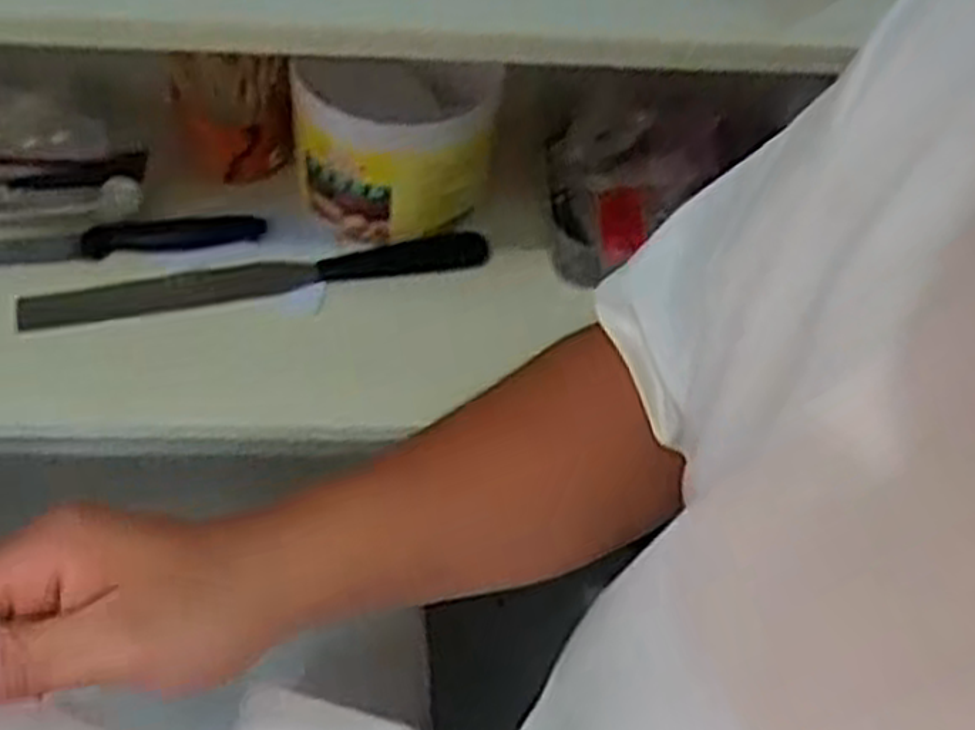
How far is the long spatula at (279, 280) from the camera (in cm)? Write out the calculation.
Opposite edges: (15, 314), (489, 246)
Real size ≈ 33.3 cm
Size in the image = √((489 − 15)² + (314 − 246)²) = 479 px
Focal length ≈ 1070 px
Depth = focal length × real size ÷ size in the image = 1070 × 33.3 ÷ 479 = 74.4 cm
